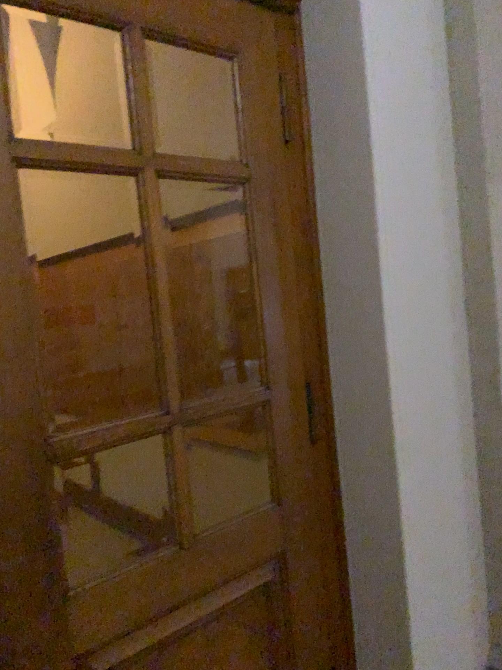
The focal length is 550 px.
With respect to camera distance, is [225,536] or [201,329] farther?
[201,329]

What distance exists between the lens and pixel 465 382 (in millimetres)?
2092

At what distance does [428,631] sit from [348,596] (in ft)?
0.93

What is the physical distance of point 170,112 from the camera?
3311 mm

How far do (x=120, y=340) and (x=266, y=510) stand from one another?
2.57m

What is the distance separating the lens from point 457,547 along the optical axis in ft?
6.72

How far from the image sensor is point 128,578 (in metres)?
1.43

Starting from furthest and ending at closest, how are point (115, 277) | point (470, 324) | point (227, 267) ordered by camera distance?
point (115, 277), point (227, 267), point (470, 324)

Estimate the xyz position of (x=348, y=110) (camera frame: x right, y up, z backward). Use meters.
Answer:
(0.31, 0.70, -1.78)

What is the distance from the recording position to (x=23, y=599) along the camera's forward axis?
4.13ft

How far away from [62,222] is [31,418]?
12.4 ft

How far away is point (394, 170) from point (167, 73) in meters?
2.03

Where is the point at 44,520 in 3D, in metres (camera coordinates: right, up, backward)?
(-0.48, -0.45, -1.29)

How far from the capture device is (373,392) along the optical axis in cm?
183

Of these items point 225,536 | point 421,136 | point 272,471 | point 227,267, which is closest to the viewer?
point 225,536

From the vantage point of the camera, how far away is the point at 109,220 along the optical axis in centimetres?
420

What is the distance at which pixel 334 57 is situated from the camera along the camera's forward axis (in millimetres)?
1794

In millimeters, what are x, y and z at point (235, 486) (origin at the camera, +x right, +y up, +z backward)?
(-85, -927, -3232)

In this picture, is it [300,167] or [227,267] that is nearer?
[300,167]

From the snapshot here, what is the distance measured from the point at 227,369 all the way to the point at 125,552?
69.1 inches

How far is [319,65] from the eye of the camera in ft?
6.06

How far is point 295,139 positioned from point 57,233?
3426mm

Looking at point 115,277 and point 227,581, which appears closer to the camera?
point 227,581
